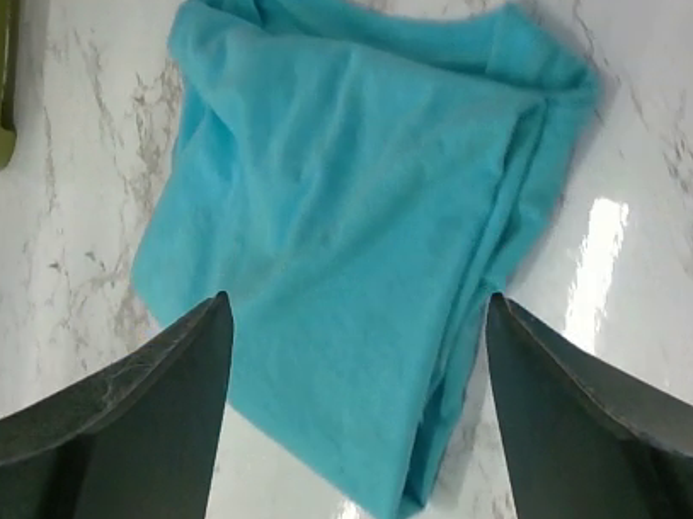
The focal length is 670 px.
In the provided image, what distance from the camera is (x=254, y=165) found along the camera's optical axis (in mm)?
310

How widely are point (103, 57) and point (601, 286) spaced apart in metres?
0.396

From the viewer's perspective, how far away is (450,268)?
0.255m

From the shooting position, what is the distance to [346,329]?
28.3 centimetres

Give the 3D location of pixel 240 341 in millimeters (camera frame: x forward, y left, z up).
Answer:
(313, 49, -38)

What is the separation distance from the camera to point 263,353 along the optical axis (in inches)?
12.10

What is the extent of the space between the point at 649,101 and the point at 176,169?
0.247m

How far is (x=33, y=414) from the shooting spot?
8.9 cm

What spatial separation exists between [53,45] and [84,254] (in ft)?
0.573

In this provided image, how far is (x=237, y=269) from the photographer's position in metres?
0.332

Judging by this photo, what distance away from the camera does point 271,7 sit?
0.341m

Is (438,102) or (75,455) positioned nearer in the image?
(75,455)

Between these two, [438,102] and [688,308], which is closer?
[688,308]

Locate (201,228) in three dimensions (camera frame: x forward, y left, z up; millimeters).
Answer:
(356, 77, 17)

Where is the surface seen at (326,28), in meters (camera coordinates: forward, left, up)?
(0.317, 0.010, 0.112)

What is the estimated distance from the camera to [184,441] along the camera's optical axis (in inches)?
4.44

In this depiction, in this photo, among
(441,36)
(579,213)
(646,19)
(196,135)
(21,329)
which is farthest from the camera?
(21,329)

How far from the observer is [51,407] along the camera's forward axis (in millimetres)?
90

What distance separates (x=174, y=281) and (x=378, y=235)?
145 mm

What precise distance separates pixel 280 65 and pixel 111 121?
23.3 centimetres

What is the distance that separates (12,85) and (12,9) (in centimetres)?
6.8

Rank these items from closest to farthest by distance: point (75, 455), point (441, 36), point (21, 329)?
point (75, 455) → point (441, 36) → point (21, 329)

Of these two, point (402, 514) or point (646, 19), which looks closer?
point (646, 19)
